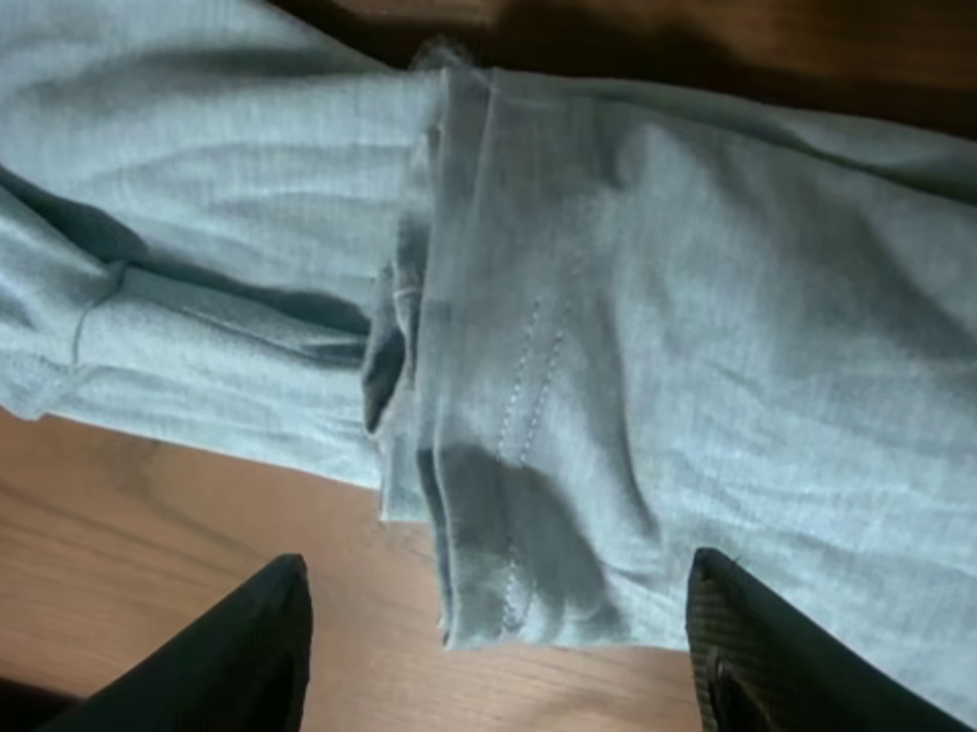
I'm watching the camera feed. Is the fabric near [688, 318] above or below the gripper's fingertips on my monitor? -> above
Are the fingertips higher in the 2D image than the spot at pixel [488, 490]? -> no
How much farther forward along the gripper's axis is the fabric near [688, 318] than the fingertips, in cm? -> approx. 5.3cm
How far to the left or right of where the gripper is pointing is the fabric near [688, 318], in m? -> right: 0.039m
